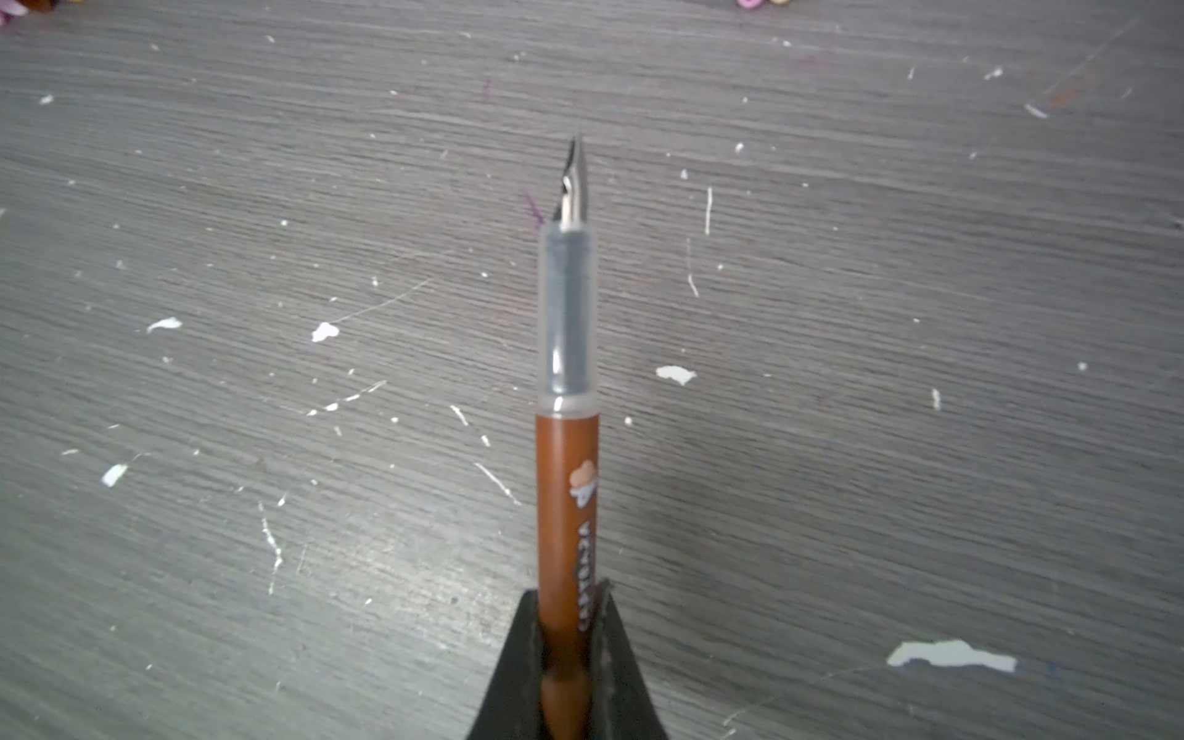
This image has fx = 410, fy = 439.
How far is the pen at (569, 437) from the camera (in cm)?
7.4
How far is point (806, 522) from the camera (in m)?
0.133
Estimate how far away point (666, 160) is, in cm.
15.4
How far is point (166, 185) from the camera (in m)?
0.184
